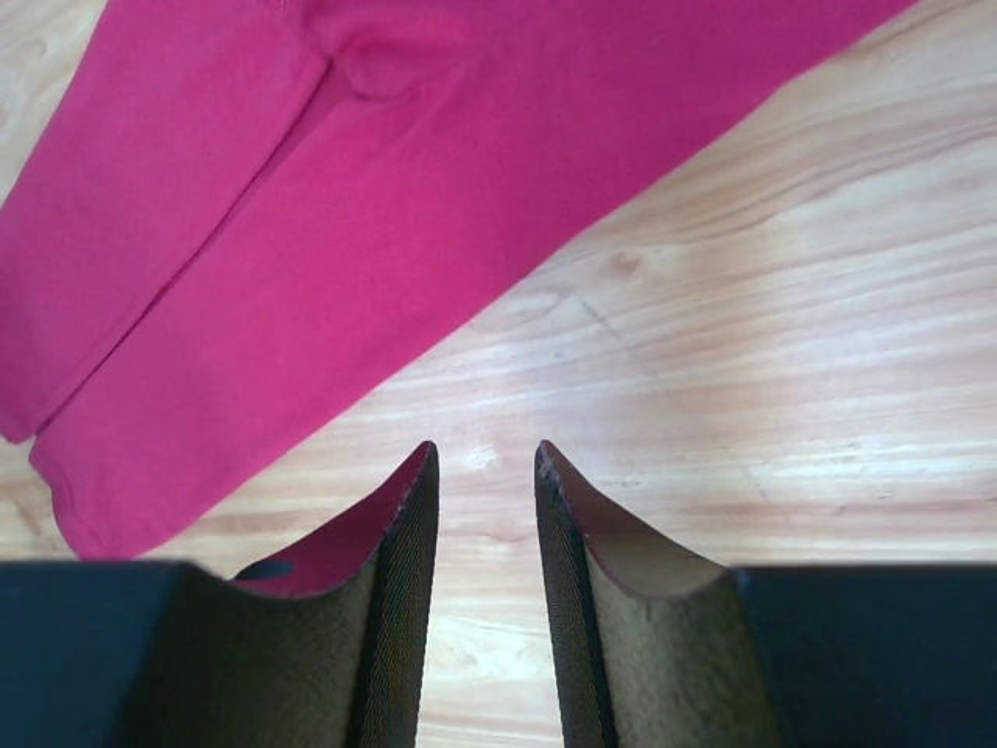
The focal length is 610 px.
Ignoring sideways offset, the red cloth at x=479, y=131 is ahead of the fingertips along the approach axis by 14.2 centimeters.
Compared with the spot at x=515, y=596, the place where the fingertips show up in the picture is higher.
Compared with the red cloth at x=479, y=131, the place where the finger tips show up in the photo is lower.
